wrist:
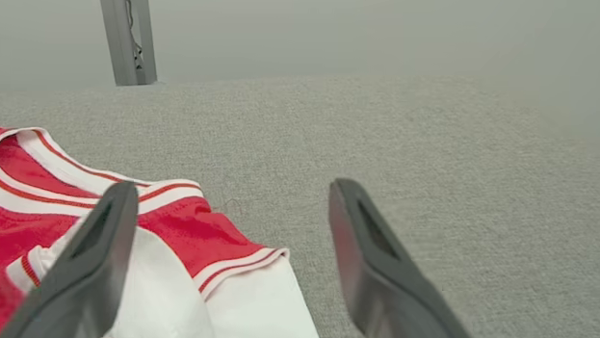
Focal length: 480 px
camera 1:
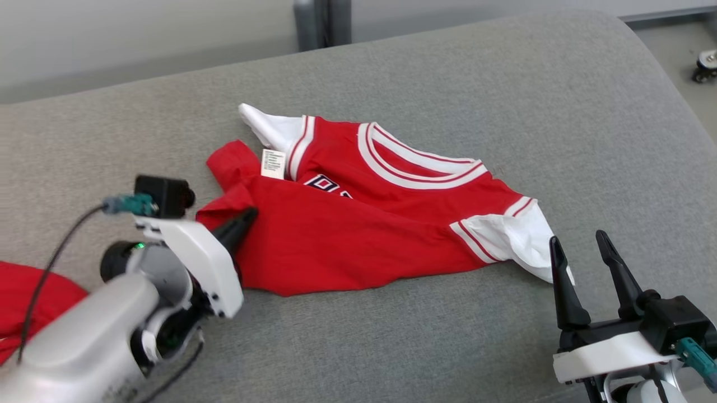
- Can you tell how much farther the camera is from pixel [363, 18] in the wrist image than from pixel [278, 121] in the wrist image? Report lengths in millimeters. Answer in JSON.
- {"value_mm": 373}
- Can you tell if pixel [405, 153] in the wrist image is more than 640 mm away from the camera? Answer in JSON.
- {"value": false}
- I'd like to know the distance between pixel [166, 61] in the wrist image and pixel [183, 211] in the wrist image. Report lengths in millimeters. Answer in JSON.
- {"value_mm": 546}
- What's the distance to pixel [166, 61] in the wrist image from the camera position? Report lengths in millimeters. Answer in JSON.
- {"value_mm": 733}
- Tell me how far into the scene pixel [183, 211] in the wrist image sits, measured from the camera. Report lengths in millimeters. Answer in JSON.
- {"value_mm": 247}
